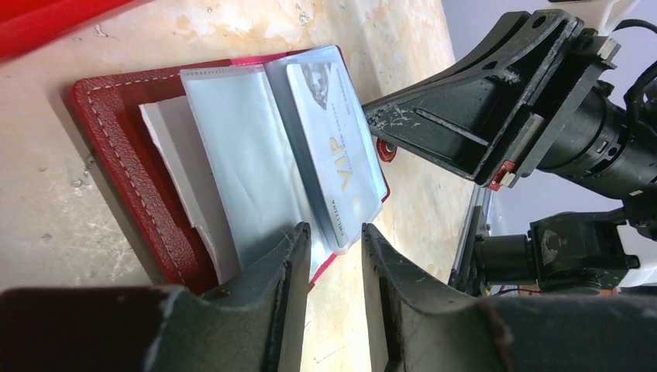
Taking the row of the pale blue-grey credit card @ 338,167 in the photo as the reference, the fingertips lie below it.
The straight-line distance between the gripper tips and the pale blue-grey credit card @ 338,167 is 1.3 inches.
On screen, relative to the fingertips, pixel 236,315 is lower.
